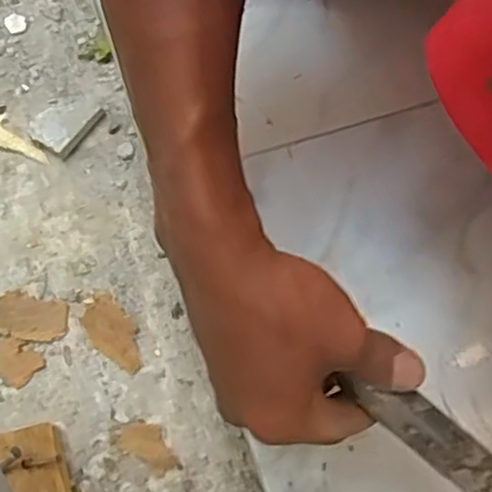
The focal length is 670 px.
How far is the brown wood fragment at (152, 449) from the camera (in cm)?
41.4
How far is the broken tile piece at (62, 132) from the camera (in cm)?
47.2
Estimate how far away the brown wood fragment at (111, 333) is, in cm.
43.3
